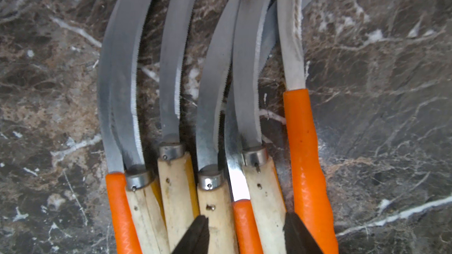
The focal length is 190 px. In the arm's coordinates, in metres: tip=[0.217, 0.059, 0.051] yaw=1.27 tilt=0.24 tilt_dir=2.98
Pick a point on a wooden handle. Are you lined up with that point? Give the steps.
Wooden handle: at (265, 191)
Spot straight below the gripper: (249, 194)
Error right in the picture ≈ 0.010 m
Error up in the picture ≈ 0.002 m
Picture right, in the arm's axes = (cos(yaw), sin(yaw)) = (cos(1.27), sin(1.27)) = (0.296, 0.955)
Picture up, in the arm's axes = (-sin(yaw), cos(yaw)) = (-0.955, 0.296)
Move = error right × picture right + error up × picture up = 0.010 × (0.296, 0.955) + 0.002 × (-0.955, 0.296) = (0.001, 0.010) m
Goal = tip + move = (0.217, 0.059) + (0.001, 0.010) = (0.218, 0.069) m
Distance to move = √(0.001² + 0.010²) = 0.010 m
Lined up (within 0.02 m)? 0.010 < 0.02, so yes
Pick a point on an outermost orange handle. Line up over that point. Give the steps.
Outermost orange handle: at (312, 203)
Spot straight below the gripper: (249, 194)
Error right in the picture ≈ 0.041 m
Error up in the picture ≈ -0.008 m
Picture right, in the arm's axes = (cos(yaw), sin(yaw)) = (cos(1.27), sin(1.27)) = (0.296, 0.955)
Picture up, in the arm's axes = (-sin(yaw), cos(yaw)) = (-0.955, 0.296)
Move = error right × picture right + error up × picture up = 0.041 × (0.296, 0.955) + (-0.008) × (-0.955, 0.296) = (0.020, 0.037) m
Goal = tip + move = (0.217, 0.059) + (0.020, 0.037) = (0.237, 0.096) m
Distance to move = √(0.020² + 0.037²) = 0.042 m
Lined up already (within 0.02 m)? 0.042 ≥ 0.02, so no
